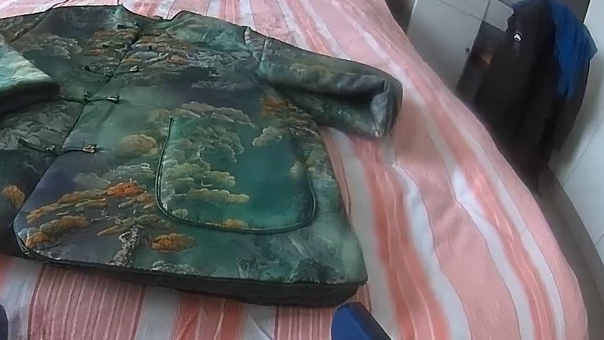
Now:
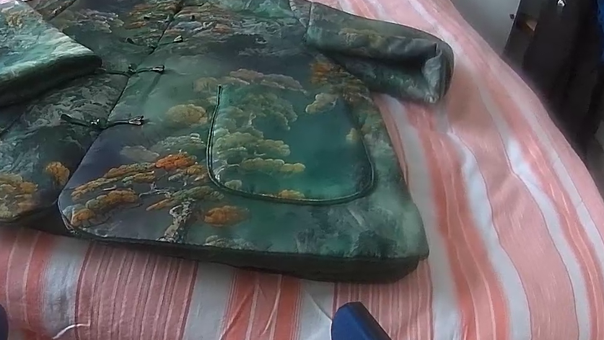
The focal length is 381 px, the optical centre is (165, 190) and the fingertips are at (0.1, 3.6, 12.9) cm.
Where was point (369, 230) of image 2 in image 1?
[309, 258]
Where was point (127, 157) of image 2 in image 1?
[80, 184]
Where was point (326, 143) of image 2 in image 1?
[271, 175]
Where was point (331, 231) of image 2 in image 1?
[273, 258]
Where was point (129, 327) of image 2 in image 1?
out of view
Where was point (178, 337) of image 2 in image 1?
out of view
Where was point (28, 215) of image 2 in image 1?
out of view
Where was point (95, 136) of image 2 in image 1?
[50, 161]
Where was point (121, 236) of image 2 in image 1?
[72, 259]
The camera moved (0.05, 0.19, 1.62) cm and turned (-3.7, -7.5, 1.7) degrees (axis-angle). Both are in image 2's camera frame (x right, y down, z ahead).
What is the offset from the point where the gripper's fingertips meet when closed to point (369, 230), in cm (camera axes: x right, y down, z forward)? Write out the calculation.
Same point in image 1: (309, 258)
Lens distortion: too large to triangulate
Estimated depth ~ 24.3 cm
Right of the camera ~ 14.5 cm
Down from the camera ~ 2.8 cm
Offset = (right, down, depth) - fingertips = (14.5, 2.8, 24.3) - (0.1, 3.6, 12.9) = (14.4, -0.8, 11.4) cm
If I closed now, would that point be between the fingertips? no
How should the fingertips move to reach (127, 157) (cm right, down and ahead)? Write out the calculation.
Same point in image 1: (80, 184)
Lens distortion: small
Corrected for the turn = (80, 184) rotated by (3.7, 7.5, -1.7) degrees = (130, 161)
Shift in y = 161 - 157 = 4 px, too small to triangulate
Estimated depth ~ 31.9 cm
Right of the camera = (x - centre x) * depth / focal length = (127 - 165) * 31.9 / 381 = -3.2 cm
Down from the camera = (y - centre y) * depth / focal length = (157 - 190) * 31.9 / 381 = -2.8 cm
Offset = (right, down, depth) - fingertips = (-3.2, -2.8, 31.9) - (0.1, 3.6, 12.9) = (-3.3, -6.4, 19.0) cm
If I closed now, would that point be between the fingertips? no
